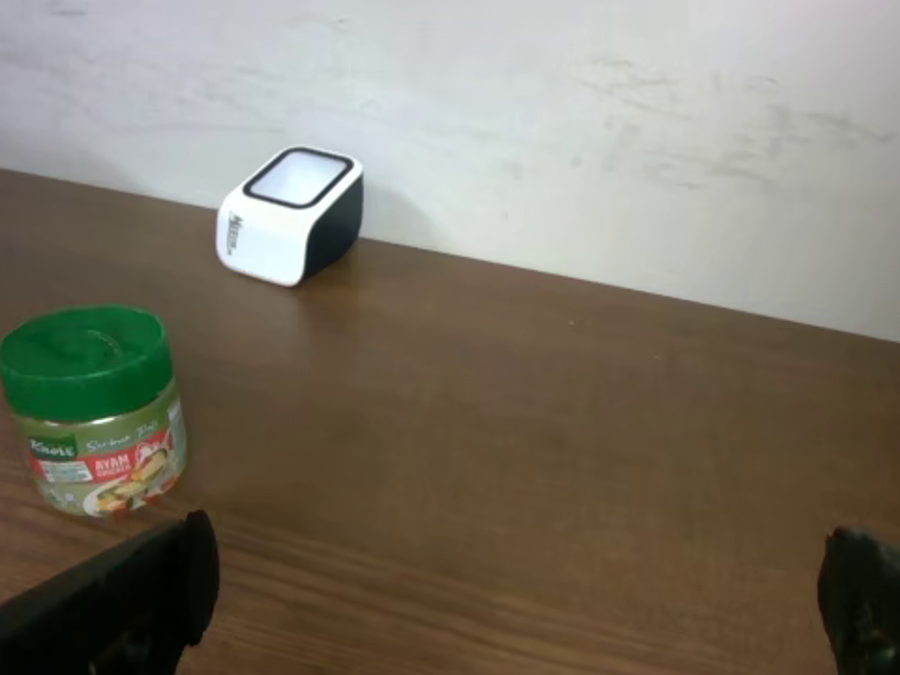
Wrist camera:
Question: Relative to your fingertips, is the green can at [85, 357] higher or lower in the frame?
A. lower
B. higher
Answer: B

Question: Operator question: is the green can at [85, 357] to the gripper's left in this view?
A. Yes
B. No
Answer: A

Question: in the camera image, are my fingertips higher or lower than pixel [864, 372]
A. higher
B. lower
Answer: B

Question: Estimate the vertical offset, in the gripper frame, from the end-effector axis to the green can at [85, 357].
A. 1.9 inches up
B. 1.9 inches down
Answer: B

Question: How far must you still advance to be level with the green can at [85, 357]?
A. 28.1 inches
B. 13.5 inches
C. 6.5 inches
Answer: C

